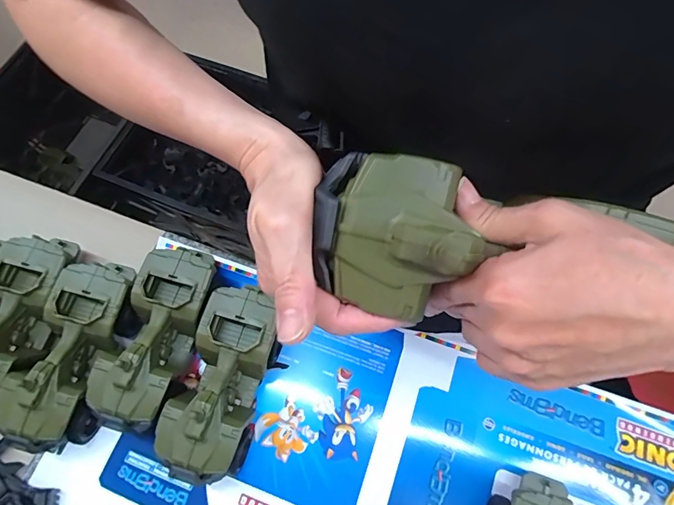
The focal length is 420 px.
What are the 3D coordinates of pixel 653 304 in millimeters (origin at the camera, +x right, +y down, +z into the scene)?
(122, 20, 162)

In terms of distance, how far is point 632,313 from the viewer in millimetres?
165

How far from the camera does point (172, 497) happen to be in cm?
41.9

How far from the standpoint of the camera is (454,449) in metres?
0.437

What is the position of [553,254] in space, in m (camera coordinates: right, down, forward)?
(0.091, 0.001, 0.176)

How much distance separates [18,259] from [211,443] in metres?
0.291

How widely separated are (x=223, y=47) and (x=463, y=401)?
472mm

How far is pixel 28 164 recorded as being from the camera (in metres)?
1.252

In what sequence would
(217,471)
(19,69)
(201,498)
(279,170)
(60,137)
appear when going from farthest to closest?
(60,137), (19,69), (201,498), (217,471), (279,170)

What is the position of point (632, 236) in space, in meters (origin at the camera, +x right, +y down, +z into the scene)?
(0.122, -0.006, 0.173)

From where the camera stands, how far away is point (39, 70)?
118.3 cm

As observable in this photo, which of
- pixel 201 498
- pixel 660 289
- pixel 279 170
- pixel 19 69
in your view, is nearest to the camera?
pixel 660 289

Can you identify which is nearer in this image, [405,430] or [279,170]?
[279,170]

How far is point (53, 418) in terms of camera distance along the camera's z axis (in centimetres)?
38.7

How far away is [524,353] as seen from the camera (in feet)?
0.604

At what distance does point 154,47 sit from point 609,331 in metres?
0.285

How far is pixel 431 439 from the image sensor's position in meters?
0.442

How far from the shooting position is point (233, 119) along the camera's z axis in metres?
0.234

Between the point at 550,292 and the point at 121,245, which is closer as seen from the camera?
the point at 550,292

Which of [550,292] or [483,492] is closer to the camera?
[550,292]

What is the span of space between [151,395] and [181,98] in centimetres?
29.0

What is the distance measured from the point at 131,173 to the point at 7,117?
42.4 centimetres

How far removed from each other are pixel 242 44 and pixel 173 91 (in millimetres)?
271
